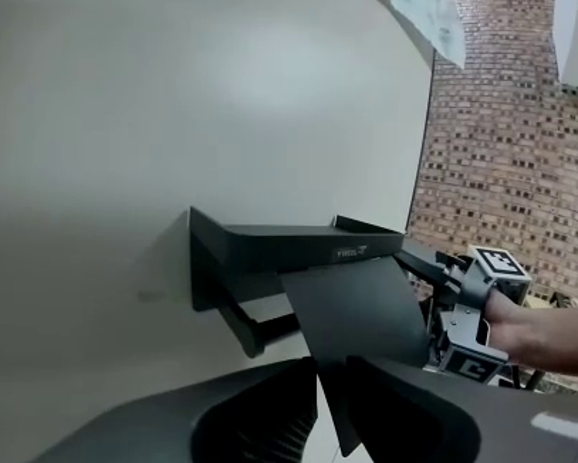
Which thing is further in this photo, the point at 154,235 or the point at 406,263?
the point at 406,263

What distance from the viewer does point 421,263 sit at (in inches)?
7.84

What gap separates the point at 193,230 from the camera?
17.1 centimetres

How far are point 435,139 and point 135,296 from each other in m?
2.669

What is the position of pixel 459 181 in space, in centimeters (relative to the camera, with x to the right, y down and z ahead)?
(163.5, -54.8, 167.9)

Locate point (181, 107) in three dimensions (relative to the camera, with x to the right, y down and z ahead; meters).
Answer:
(-0.087, -0.098, 0.156)

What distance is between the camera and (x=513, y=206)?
4.015 ft

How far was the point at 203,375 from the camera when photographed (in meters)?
0.212

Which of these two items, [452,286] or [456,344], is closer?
[456,344]

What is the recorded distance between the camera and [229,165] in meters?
0.190

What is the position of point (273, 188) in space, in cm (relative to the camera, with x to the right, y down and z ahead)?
(-1.6, -4.4, 21.9)

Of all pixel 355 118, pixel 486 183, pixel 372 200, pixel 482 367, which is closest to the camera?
pixel 482 367

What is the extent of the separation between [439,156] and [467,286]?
2377 mm

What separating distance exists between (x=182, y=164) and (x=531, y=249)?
7.216 ft

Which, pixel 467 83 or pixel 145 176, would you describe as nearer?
pixel 145 176

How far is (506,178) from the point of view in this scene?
129.8cm

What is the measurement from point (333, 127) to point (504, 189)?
2117 mm

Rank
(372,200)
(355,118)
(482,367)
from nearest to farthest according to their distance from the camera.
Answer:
(482,367) < (355,118) < (372,200)

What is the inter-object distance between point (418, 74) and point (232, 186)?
0.411m

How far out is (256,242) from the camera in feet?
0.350

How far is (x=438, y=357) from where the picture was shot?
162 millimetres

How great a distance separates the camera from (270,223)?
22.7 centimetres

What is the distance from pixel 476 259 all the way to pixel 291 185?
0.231 metres
